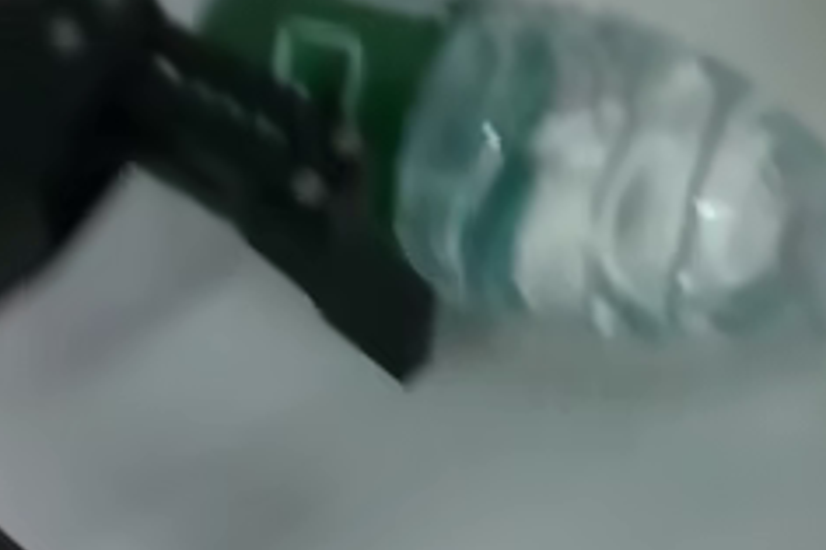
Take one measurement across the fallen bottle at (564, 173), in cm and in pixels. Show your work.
Physical size ≈ 5.9 cm
Edges: (529, 329), (601, 11)
Size in pixels = √((601 − 529)² + (329 − 11)²) = 326 px
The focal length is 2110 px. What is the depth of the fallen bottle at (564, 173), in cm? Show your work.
Distance from the camera = focal length × physical size ÷ size in pixels = 2110 × 5.9 ÷ 326 = 38.2 cm
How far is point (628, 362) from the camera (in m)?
0.41
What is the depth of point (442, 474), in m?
0.41
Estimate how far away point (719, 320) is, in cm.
38.1
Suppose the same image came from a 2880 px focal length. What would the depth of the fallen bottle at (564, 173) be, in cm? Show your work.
Distance from the camera = focal length × physical size ÷ size in pixels = 2880 × 5.9 ÷ 326 = 52.1 cm
